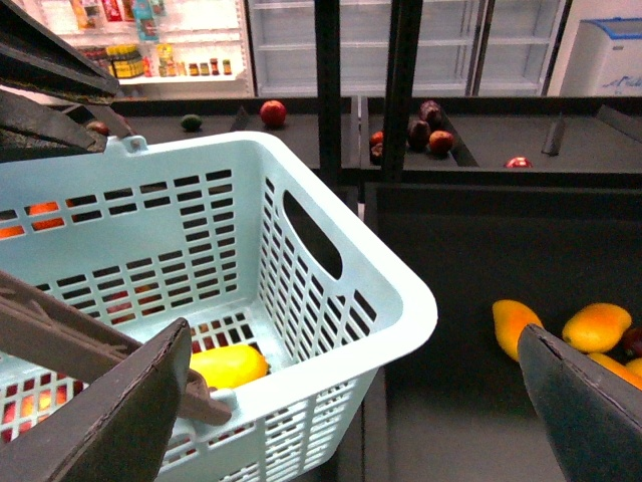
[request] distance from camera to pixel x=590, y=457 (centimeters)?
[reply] ~7.7 centimeters
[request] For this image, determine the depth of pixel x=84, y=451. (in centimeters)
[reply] ~6.1 centimeters
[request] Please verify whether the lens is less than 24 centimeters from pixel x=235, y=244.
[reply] nope
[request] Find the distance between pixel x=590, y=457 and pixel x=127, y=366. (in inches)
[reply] ~3.6 inches
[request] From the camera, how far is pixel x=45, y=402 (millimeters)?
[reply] ~357 millimeters
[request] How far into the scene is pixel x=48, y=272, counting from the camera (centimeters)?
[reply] ~35.4 centimeters
